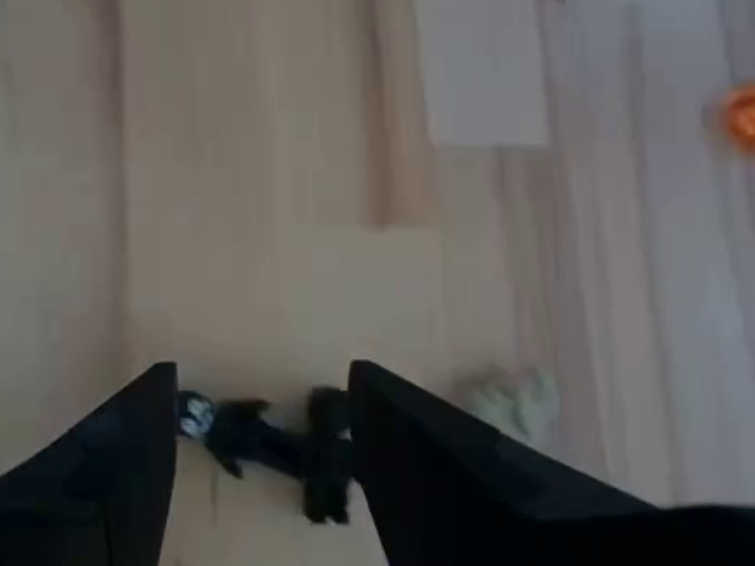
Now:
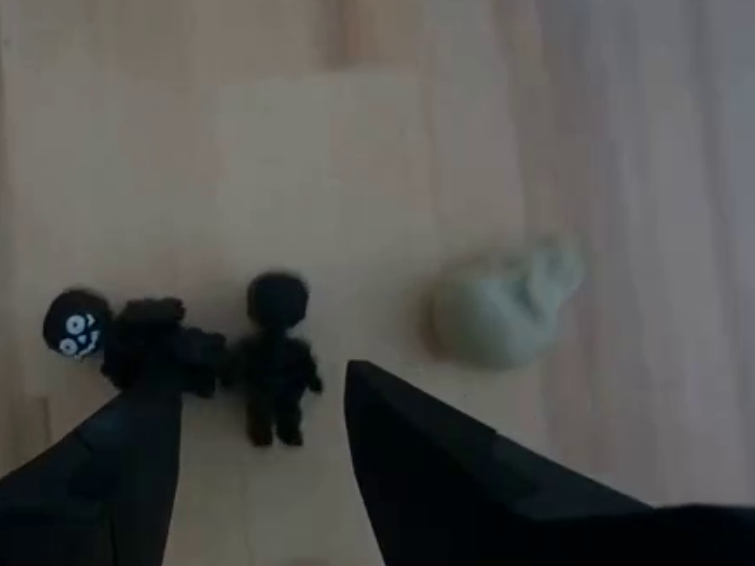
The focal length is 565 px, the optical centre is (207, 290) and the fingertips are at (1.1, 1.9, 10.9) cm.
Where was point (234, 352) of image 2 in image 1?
[298, 445]
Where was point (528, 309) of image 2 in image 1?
[519, 428]
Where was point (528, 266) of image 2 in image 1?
[519, 395]
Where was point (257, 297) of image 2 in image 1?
[319, 404]
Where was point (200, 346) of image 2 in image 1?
[276, 441]
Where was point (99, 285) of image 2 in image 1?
[199, 387]
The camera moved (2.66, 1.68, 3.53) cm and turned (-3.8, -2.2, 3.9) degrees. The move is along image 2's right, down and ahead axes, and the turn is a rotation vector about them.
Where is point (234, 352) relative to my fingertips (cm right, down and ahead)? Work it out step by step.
In image 1: (298, 445)
Lens distortion: small
Without the rotation = (298, 445) rotated by (3.8, 2.2, -3.9) degrees = (328, 399)
Disparity in x = 328 - 234 = 94 px
Pixels from centre = 328 - 207 = 121 px
Depth = (focal length * move right - pixels from centre * move ahead) / disparity = (565 * 2.66 - 121 * 3.53) / 94 = (1502.9 - 427.13) / 94 = 1075.77 / 94 = 11.4 cm
Right of the camera = (x - centre x) * depth / focal length = (234 - 207) * 11.4 / 565 = 0.5 cm
Down from the camera = (y - centre y) * depth / focal length = (352 - 290) * 11.4 / 565 = 1.3 cm
From the fingertips = (right, down, depth) - fingertips = (0.5, 1.3, 11.4) - (1.1, 1.9, 10.9) = (-0.6, -0.6, 0.5) cm
If I closed now, would that point be between the fingertips? maybe
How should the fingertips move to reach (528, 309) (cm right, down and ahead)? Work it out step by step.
In image 1: (519, 428)
Lens distortion: small
Without the rotation = (519, 428) rotated by (3.8, 2.2, -3.9) degrees = (551, 369)
Disparity in y = 369 - 309 = 60 px
Pixels from centre = 369 - 290 = 79 px
Depth = (focal length * move down - pixels from centre * move ahead) / disparity = (565 * 1.68 - 79 * 3.53) / 60 = (949.2 - 278.87) / 60 = 670.33 / 60 = 11.2 cm
Right of the camera = (x - centre x) * depth / focal length = (528 - 207) * 11.2 / 565 = 6.4 cm
Down from the camera = (y - centre y) * depth / focal length = (309 - 290) * 11.2 / 565 = 0.4 cm
From the fingertips = (right, down, depth) - fingertips = (6.4, 0.4, 11.2) - (1.1, 1.9, 10.9) = (5.3, -1.5, 0.3) cm
If I closed now, would that point be between the fingertips? no
